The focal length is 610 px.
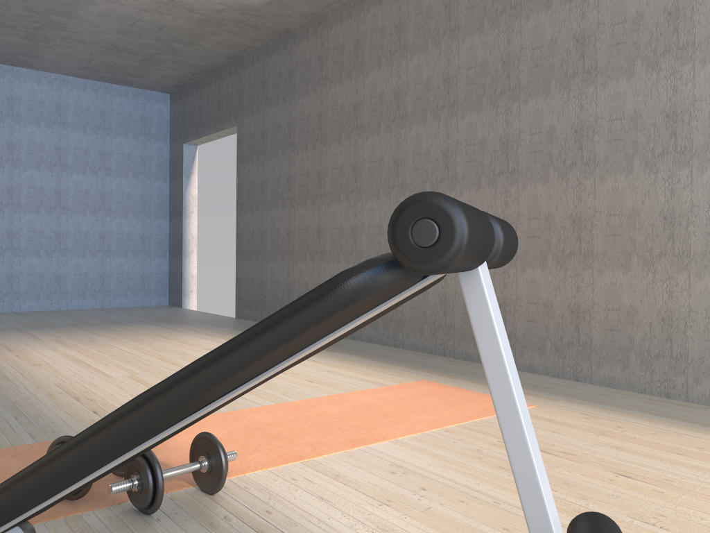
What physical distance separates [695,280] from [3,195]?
22.6 ft

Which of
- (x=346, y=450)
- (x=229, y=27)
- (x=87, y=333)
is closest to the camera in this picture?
(x=346, y=450)

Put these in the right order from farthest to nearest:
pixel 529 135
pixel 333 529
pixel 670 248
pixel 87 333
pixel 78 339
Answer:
pixel 87 333, pixel 78 339, pixel 529 135, pixel 670 248, pixel 333 529

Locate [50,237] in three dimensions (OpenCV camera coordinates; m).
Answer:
(-3.57, -0.34, 7.20)

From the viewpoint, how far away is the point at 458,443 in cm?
225

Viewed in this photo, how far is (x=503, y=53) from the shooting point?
3.80m

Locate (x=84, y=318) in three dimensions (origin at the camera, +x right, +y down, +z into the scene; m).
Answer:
(-2.81, 0.54, 6.39)

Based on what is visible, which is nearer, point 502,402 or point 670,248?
point 502,402

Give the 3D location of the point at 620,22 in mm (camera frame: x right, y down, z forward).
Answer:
(1385, -1273, 3211)

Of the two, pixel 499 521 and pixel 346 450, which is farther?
pixel 346 450

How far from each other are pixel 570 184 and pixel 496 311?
2899mm

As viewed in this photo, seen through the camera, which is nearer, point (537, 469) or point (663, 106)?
point (537, 469)

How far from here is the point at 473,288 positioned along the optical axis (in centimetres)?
76

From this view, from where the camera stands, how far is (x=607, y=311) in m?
3.27

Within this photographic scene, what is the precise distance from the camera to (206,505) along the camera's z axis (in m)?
1.67

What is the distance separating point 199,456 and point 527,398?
1.78 metres

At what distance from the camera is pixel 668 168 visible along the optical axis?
119 inches

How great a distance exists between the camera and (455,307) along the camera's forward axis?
4.12m

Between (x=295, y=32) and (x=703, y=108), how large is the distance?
3.81m

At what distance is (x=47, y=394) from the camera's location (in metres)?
2.95

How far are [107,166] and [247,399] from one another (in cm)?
563

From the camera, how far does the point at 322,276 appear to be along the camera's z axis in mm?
5328

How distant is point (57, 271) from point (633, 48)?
652cm
